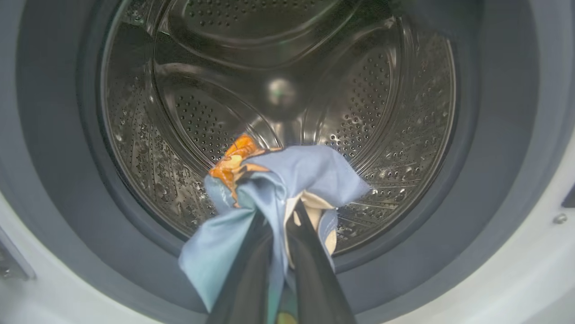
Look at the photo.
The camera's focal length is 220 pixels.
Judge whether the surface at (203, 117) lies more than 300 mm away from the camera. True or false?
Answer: true
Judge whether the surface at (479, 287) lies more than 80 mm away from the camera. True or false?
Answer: true
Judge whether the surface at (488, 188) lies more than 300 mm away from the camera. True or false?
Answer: false
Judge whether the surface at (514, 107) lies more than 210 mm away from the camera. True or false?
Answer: false
